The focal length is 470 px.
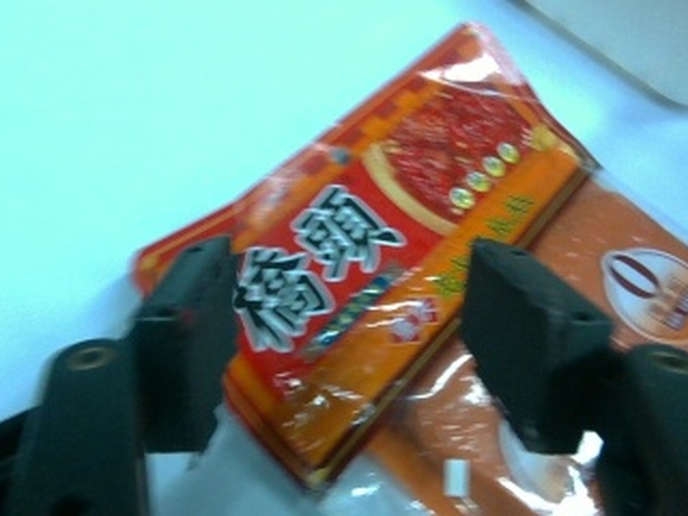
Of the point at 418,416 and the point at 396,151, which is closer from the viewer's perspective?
the point at 418,416

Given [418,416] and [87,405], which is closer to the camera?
[87,405]

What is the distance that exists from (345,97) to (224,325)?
0.504 ft

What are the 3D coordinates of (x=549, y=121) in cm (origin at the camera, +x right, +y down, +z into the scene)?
(8.8, -5.9, 20.8)

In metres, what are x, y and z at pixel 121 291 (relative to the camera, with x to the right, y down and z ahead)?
(-0.077, 0.012, 0.156)

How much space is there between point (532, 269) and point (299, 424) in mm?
83

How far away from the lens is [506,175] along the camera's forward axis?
0.623 feet

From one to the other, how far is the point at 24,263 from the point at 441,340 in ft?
0.477

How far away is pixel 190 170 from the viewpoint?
0.602 feet

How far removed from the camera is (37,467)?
0.047 metres

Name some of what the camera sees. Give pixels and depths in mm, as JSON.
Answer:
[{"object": "white tray", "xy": [646, 41], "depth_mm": 236}, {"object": "red sachet", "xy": [390, 267], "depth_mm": 165}, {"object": "orange multi-pack", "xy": [626, 299], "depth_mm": 166}]

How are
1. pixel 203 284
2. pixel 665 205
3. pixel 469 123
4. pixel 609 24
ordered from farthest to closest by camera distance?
pixel 609 24, pixel 665 205, pixel 469 123, pixel 203 284

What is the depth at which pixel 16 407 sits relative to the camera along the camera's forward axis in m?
0.133

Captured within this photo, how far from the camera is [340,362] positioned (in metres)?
0.148

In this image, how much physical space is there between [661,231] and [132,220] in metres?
0.194

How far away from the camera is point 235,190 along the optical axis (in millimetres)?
183

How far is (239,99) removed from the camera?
0.205 meters

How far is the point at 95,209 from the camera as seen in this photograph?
6.62 inches
